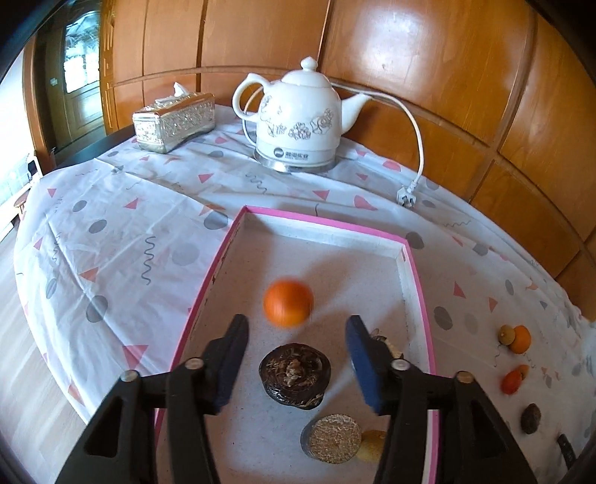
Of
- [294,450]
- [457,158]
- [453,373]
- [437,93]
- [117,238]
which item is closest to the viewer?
[294,450]

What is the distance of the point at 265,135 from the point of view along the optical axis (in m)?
0.325

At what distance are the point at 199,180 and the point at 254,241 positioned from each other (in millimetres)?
164

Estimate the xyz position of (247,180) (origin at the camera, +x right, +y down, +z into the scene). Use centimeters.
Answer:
(-7.1, -11.5, 31.6)

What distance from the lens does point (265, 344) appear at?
0.549 ft

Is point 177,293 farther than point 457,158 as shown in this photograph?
No

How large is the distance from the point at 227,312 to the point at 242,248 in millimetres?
71

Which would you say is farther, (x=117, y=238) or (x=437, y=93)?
(x=437, y=93)

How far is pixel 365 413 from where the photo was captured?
13.8cm

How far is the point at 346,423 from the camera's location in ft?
0.370

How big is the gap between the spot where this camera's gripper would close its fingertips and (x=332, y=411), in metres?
0.081

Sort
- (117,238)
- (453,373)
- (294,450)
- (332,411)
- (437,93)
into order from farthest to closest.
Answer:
(437,93)
(117,238)
(453,373)
(332,411)
(294,450)

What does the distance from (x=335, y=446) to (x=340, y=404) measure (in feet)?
0.139

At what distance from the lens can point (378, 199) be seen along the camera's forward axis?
0.296 m

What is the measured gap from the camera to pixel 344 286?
0.215 metres

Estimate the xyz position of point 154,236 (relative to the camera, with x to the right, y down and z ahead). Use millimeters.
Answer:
(-162, -25, 226)

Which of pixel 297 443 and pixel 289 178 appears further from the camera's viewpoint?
pixel 289 178

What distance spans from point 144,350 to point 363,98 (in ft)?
1.418

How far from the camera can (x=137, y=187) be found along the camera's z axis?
0.287 m

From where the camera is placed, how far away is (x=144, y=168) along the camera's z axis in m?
0.326

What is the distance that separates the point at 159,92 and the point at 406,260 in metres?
0.901

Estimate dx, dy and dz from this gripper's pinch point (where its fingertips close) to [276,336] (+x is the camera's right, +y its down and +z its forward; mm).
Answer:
(-15, 26, 42)

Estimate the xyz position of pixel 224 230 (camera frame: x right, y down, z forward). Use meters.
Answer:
(-0.080, -0.032, 0.246)

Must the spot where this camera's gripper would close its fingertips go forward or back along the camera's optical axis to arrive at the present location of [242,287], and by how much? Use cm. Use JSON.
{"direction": "forward", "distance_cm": 6.7}

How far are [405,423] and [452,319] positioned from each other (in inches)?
8.64

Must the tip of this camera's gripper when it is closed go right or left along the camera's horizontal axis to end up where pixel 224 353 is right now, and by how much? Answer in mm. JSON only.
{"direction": "left", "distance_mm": 26}

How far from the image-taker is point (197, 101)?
1.204 ft
